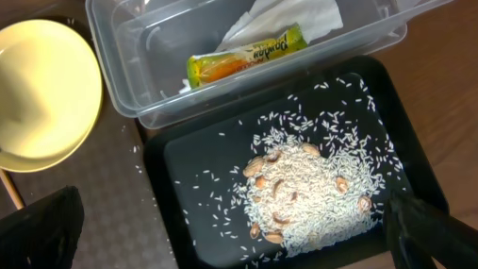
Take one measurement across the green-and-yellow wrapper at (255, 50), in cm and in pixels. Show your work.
Real span ≈ 13.1 cm
Opposite edges: (188, 73), (302, 35)
Apparent span = sqrt((302 - 188)^2 + (73 - 35)^2) = 120 px
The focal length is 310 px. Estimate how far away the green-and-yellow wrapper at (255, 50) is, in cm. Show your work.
Depth = focal length * real span / apparent span = 310 * 13.1 / 120 = 33.8 cm
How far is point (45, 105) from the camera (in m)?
0.384
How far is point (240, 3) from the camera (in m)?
0.372
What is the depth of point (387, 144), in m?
0.335
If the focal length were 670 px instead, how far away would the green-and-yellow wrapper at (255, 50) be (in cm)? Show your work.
Depth = focal length * real span / apparent span = 670 * 13.1 / 120 = 73.1 cm
